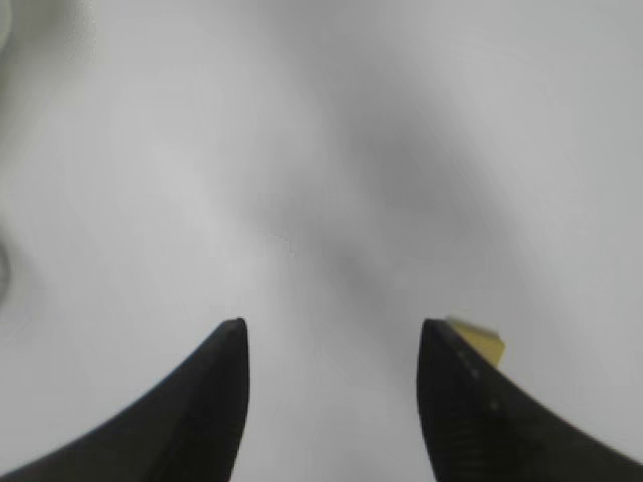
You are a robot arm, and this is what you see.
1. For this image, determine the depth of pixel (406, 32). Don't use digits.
Two hundred fifty-four millimetres.
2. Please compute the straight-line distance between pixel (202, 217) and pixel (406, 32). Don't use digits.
One hundred forty-four millimetres.
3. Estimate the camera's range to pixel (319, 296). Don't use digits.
Two hundred seventy-four millimetres.
